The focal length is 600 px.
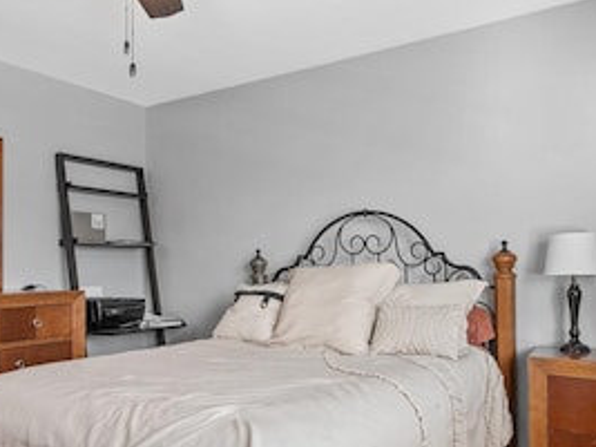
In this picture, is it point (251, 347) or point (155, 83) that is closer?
point (251, 347)

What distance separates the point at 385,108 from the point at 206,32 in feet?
3.72

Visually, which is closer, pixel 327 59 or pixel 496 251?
pixel 496 251

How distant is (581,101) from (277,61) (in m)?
1.74

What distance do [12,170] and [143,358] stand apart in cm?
185

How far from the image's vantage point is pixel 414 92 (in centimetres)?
363

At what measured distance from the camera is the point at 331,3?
10.2 feet

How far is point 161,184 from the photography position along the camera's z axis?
4.66 meters

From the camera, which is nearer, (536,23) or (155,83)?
(536,23)

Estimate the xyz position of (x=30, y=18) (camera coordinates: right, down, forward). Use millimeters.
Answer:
(-1408, -1052, 3152)

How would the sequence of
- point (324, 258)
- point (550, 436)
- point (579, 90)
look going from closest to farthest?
point (550, 436) < point (579, 90) < point (324, 258)

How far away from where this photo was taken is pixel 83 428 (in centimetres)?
164

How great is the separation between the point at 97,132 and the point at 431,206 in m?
2.44

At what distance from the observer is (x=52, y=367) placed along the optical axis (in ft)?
7.42

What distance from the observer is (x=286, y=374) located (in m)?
2.29

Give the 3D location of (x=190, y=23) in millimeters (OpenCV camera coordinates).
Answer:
(-581, -1042, 3266)

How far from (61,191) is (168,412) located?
2760mm

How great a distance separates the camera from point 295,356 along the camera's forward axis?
9.09 feet

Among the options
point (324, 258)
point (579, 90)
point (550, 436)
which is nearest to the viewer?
point (550, 436)

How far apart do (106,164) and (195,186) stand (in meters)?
0.67

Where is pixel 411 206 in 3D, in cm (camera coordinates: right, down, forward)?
(65, -8, 358)

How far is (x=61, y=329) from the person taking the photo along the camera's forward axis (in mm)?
3319

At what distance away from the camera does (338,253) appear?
3816 millimetres
